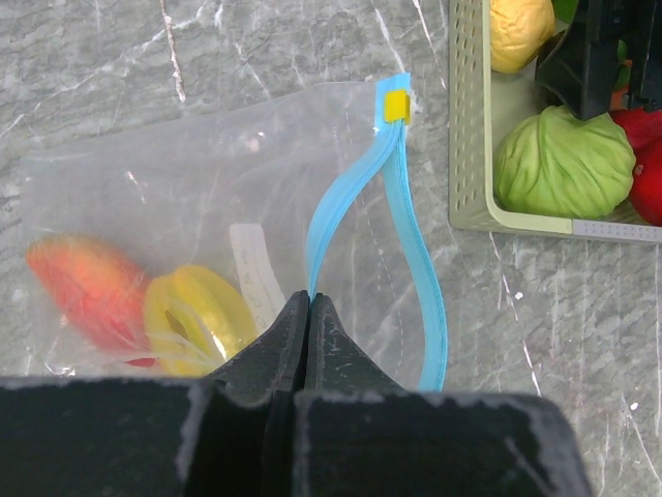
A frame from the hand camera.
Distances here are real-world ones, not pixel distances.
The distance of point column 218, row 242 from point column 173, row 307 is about 8.7 centimetres.
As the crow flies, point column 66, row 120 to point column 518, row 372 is 41.6 centimetres.
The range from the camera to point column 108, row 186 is 34.1 centimetres.
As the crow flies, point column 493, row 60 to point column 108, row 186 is 32.4 centimetres.
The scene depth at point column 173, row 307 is 27.2 centimetres.
